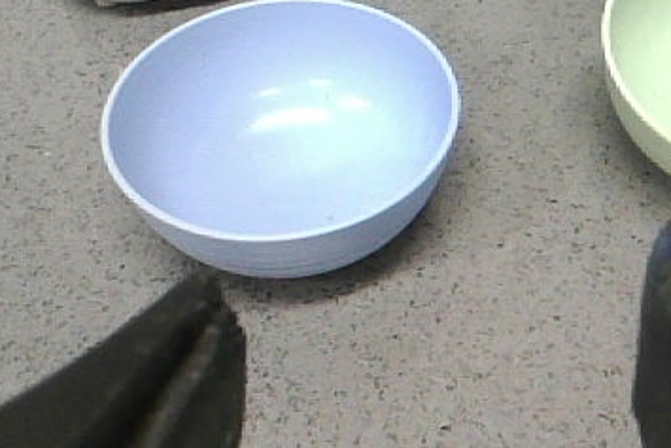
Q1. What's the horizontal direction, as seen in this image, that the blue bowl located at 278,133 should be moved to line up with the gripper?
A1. right

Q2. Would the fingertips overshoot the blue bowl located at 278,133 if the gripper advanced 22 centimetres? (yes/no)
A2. no

